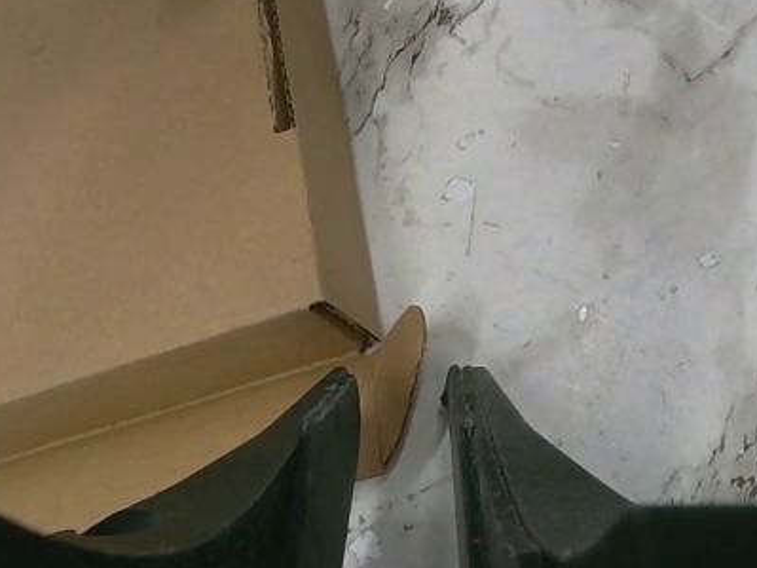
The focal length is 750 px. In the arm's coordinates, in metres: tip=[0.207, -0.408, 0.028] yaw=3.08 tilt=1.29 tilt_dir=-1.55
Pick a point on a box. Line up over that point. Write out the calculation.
Box: at (97, 253)
Spot straight below the gripper: (416, 394)
Gap right in the image ≈ -0.063 m
Gap up in the image ≈ 0.029 m
Image right, in the arm's axes = (cos(yaw), sin(yaw)) = (cos(3.08), sin(3.08)) = (-0.998, 0.062)
Image up, in the arm's axes = (-sin(yaw), cos(yaw)) = (-0.062, -0.998)
Move = gap right · image right + gap up · image up = -0.063 · (-0.998, 0.062) + 0.029 · (-0.062, -0.998) = (0.061, -0.033) m
New position = tip + move = (0.207, -0.408) + (0.061, -0.033) = (0.268, -0.441) m
Distance to move = √(0.061² + (-0.033)²) = 0.069 m
Lined up before the move (within 0.02 m)? 0.069 ≥ 0.02, so no
